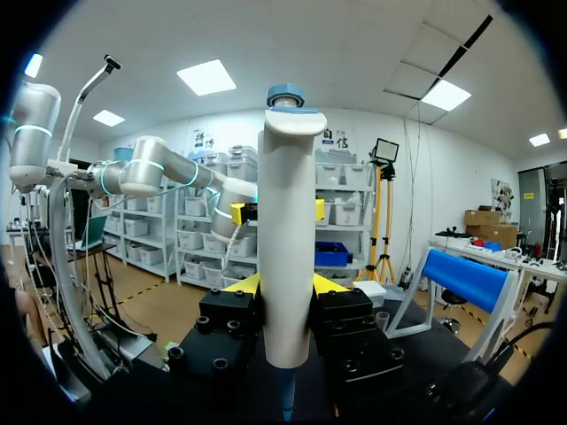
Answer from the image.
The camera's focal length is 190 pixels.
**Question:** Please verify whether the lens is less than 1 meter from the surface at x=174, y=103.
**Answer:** No.

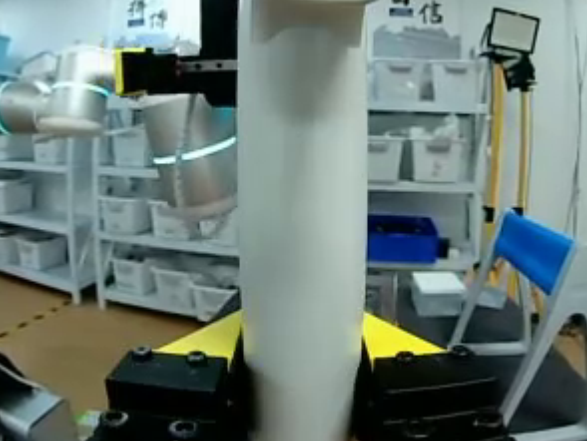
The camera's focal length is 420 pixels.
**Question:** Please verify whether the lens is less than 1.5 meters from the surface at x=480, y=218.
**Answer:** No.

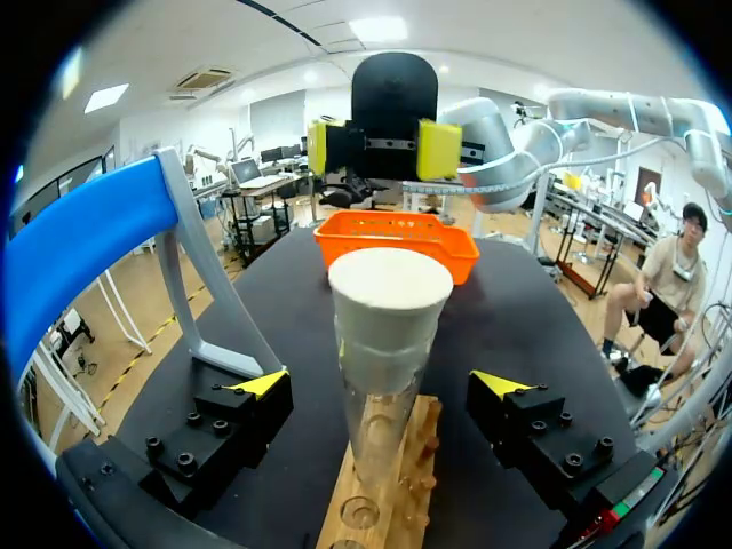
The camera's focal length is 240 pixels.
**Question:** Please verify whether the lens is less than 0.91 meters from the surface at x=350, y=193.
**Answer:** No.

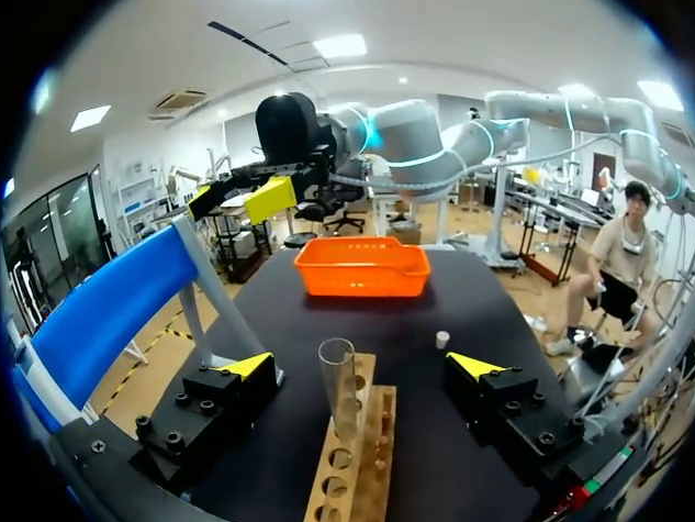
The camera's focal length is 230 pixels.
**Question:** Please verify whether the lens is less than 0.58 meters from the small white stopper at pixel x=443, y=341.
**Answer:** Yes.

